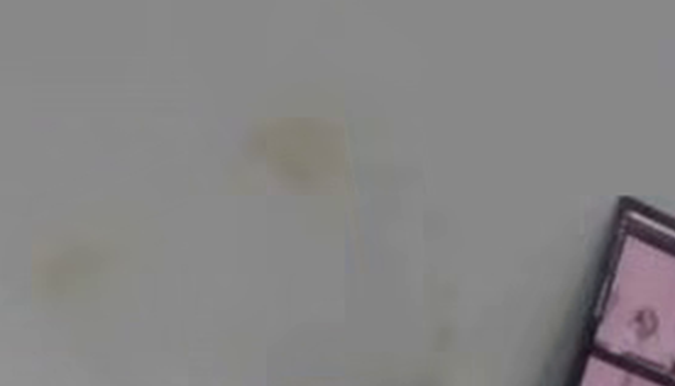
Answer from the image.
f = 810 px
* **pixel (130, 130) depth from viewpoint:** 681mm
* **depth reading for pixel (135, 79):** 679mm
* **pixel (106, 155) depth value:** 675mm
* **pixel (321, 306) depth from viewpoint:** 754mm
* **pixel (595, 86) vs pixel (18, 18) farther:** pixel (595, 86)
